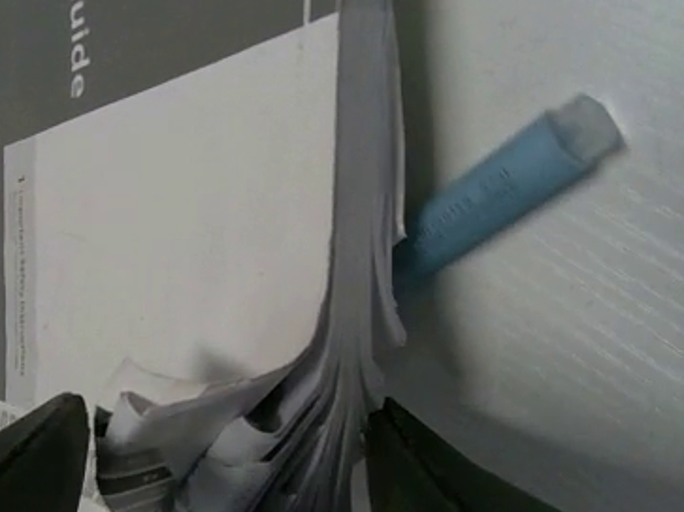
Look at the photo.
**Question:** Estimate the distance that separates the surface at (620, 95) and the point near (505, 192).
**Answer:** 2.4 centimetres

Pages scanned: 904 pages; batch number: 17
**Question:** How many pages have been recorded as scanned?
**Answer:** 904 pages

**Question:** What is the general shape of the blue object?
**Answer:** Elongated, with a blunt end

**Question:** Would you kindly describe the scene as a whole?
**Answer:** A dark gripper is positioned around a thick set of white printed pages, some of which are crumpled and bent near the bottom. To the right, a blue object with a pale, translucent-looking end rests on a light surface with a grain pattern. A dark grey area bearing partial white lettering is visible at the upper left.

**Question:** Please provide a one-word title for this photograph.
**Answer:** Paperwork

